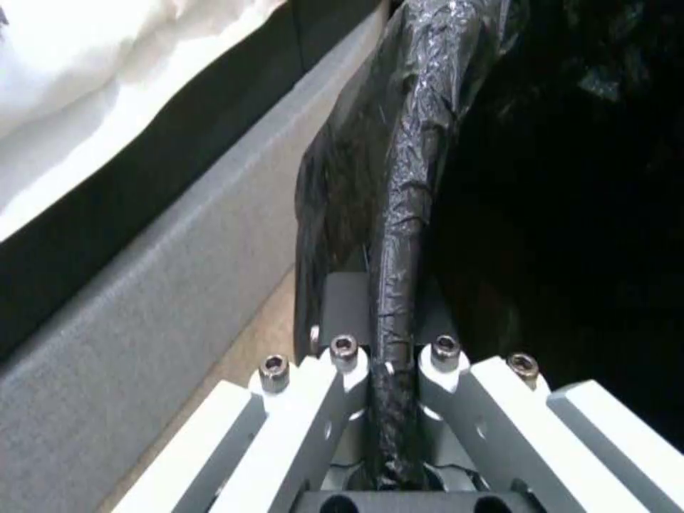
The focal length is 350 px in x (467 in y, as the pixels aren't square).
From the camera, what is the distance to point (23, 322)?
0.263 metres

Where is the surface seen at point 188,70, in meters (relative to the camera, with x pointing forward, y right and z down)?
(0.311, -0.138, -0.127)

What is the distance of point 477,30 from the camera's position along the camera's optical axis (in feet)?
0.364

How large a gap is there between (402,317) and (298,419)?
1.38 inches

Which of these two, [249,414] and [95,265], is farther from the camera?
[95,265]

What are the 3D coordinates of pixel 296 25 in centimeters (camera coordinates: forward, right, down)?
(50.0, -6.7, -25.2)

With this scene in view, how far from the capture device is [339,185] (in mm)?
151

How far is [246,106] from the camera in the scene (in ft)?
1.418

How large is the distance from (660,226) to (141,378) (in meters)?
0.428

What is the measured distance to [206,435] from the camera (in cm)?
7.4

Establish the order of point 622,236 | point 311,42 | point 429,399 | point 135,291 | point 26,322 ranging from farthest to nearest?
point 311,42
point 135,291
point 26,322
point 622,236
point 429,399

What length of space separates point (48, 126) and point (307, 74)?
1.318ft

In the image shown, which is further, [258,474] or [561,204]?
[561,204]

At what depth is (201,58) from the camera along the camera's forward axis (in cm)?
32.4

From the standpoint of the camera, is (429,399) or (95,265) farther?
(95,265)

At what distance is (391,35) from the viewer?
4.80 inches

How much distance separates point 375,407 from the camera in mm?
92

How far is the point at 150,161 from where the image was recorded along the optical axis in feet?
1.080

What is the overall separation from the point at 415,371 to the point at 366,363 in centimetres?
1.3

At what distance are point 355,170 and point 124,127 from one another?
7.69 inches

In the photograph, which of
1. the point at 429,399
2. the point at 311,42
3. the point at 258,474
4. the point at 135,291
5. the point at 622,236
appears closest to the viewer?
the point at 258,474

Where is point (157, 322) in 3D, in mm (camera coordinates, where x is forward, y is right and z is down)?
(359, -191, 49)

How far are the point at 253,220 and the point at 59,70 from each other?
0.871 feet
